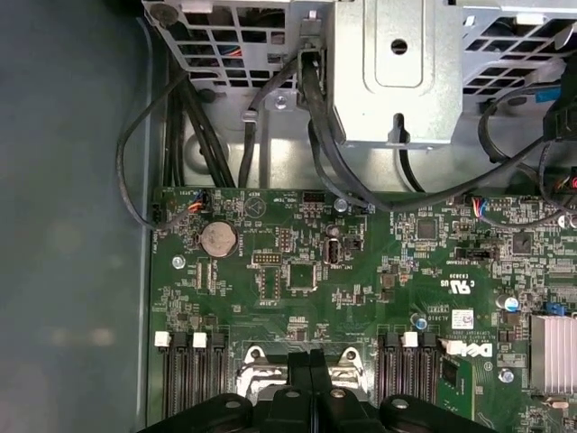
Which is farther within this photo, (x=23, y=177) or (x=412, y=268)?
(x=412, y=268)

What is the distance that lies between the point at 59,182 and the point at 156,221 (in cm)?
7.7

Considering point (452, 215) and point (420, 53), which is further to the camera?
point (452, 215)

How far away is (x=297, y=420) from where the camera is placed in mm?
91

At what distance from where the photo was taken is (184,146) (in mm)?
228

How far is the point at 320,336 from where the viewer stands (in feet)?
0.687

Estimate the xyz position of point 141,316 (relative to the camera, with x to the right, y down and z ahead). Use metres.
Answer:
(-0.082, 0.054, 0.201)

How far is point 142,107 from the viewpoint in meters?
0.198

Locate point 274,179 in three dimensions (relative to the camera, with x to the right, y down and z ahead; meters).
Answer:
(-0.008, -0.025, 0.227)

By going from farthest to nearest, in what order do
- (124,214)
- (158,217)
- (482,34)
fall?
(158,217) > (124,214) > (482,34)

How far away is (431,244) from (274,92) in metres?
0.133

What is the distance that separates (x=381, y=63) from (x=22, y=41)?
0.387 feet

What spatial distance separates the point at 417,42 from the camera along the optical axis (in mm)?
132

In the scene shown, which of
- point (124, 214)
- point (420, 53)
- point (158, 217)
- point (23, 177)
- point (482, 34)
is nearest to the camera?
point (23, 177)

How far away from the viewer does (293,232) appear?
0.211m

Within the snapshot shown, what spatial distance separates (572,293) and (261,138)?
0.211 meters

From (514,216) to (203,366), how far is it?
204 millimetres

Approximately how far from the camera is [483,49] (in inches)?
6.54

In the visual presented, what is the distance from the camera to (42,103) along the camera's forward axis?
117 mm

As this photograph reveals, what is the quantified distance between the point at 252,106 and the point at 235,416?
17.8 centimetres

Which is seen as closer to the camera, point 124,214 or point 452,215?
point 124,214

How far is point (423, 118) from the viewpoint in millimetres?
131

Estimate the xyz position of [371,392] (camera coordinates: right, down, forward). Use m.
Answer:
(0.050, 0.100, 0.207)
